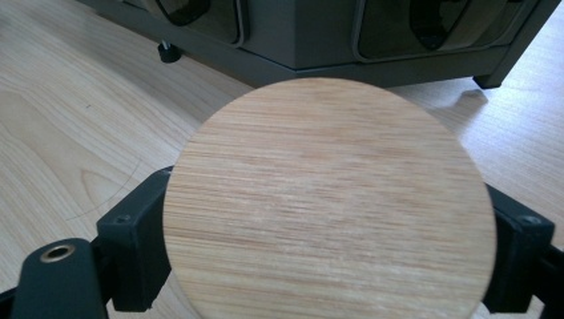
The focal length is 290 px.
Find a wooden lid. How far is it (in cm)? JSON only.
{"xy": [329, 200], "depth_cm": 6.5}
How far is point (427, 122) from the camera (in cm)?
7.3
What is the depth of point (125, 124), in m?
0.225
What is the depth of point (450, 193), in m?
0.065
